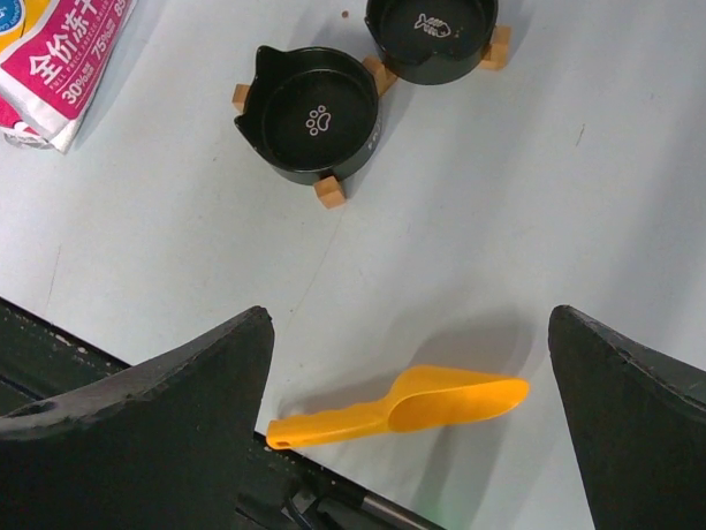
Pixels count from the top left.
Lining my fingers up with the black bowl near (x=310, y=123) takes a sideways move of ten centimetres left.
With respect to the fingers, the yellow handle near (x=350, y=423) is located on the left.
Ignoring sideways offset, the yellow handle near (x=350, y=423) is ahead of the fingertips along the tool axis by eight centimetres.
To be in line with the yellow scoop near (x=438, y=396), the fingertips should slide two centimetres right.
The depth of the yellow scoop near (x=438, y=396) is forty-one centimetres.
